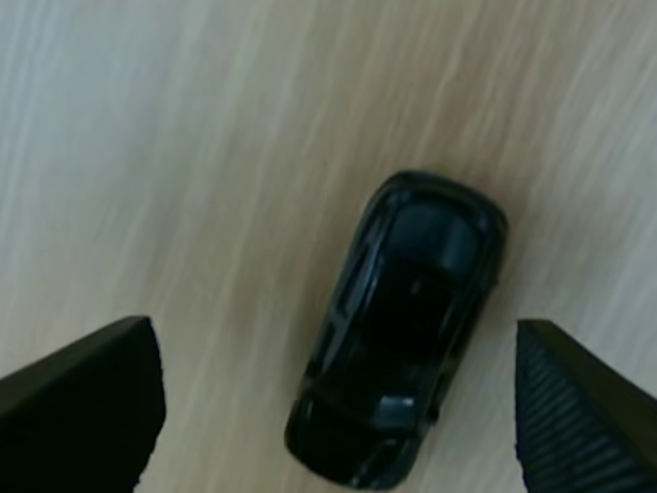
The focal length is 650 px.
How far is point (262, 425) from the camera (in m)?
0.14
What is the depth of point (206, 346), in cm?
14.3
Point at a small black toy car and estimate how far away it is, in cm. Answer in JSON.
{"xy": [418, 276], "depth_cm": 11.9}
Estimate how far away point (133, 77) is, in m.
0.13
